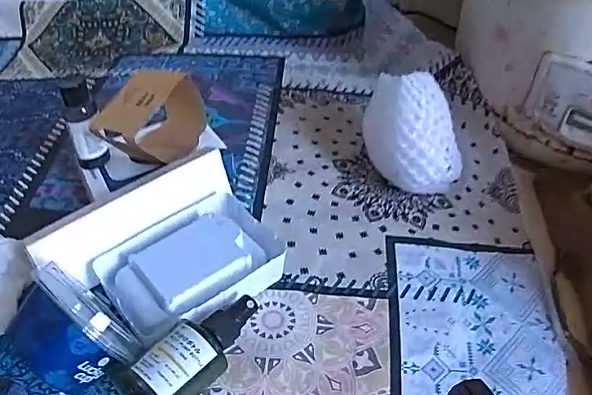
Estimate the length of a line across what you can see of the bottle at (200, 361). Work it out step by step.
Actual size ≈ 3.8 cm
Edge pixels: (174, 328), (216, 380)
Apparent size = sqrt((216 - 174)^2 + (380 - 328)^2) = 67 px
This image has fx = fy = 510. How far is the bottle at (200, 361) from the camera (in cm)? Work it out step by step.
Distance from the camera = focal length * actual size / apparent size = 510 * 3.8 / 67 = 28.9 cm
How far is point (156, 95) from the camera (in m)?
0.335
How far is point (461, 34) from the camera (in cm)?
42.5
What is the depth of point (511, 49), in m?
0.354
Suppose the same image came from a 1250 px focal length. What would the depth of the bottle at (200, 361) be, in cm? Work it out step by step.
Distance from the camera = focal length * actual size / apparent size = 1250 * 3.8 / 67 = 70.9 cm
